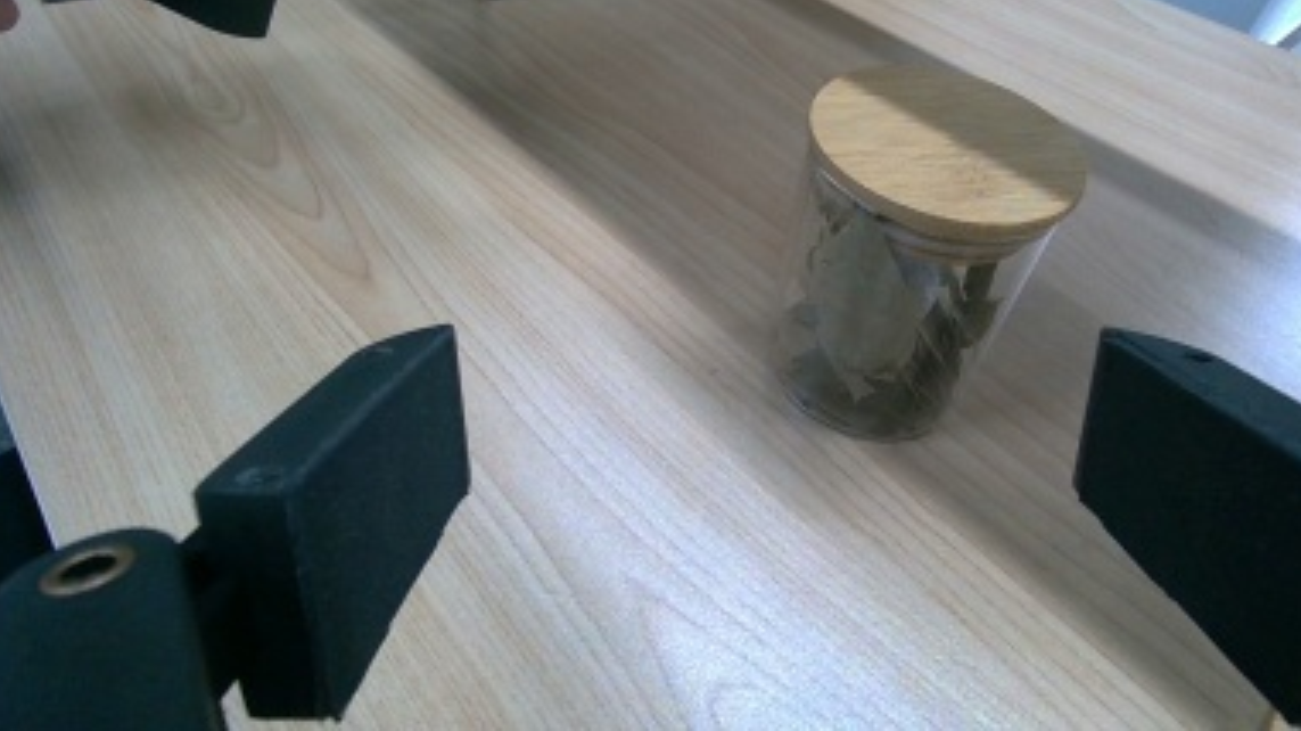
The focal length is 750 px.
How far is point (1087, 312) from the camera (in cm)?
26.6
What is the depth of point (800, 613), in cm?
18.3
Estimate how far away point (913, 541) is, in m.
0.20
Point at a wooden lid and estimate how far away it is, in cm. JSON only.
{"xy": [944, 152], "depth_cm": 17.5}
